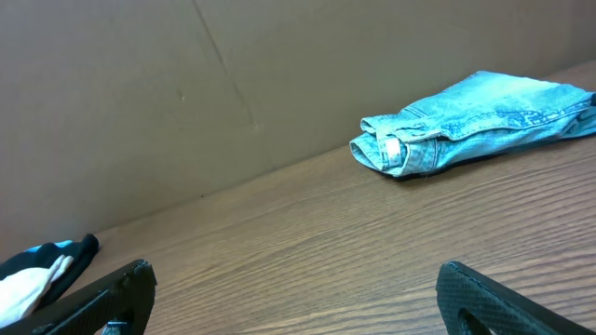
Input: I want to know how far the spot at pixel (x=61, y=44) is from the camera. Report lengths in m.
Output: It's 0.521 meters away.
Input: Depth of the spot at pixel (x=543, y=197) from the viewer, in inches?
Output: Its depth is about 12.6 inches.
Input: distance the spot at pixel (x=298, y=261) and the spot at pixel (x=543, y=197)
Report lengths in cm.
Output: Around 28.3 centimeters, point to point.
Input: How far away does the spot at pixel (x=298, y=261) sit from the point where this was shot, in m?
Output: Somewhere near 0.382 meters.
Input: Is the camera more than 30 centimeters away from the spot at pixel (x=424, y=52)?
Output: Yes
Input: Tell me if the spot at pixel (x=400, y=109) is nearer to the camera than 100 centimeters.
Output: Yes
